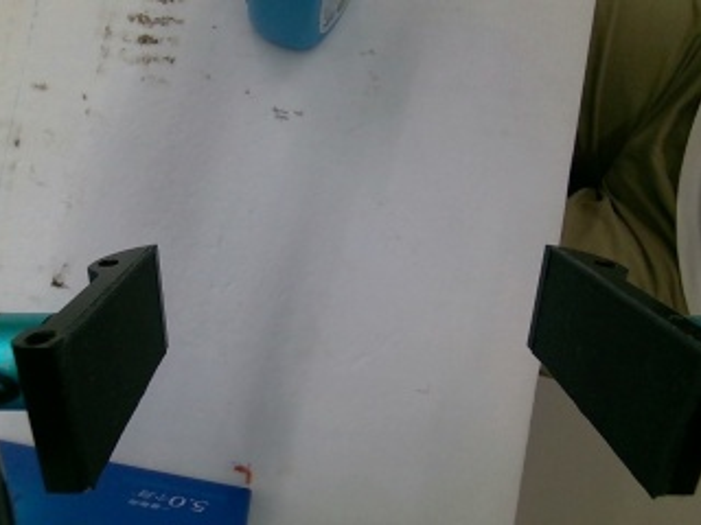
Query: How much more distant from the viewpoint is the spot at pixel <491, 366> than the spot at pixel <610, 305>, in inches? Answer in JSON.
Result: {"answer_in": 7.0}
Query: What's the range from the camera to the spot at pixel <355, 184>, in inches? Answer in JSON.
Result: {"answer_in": 10.1}
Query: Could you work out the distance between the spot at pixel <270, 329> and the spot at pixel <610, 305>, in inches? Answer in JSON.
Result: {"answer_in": 7.3}
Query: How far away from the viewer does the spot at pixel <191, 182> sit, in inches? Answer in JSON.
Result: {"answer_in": 9.6}
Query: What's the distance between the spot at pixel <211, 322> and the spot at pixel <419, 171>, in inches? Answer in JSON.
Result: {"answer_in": 5.4}
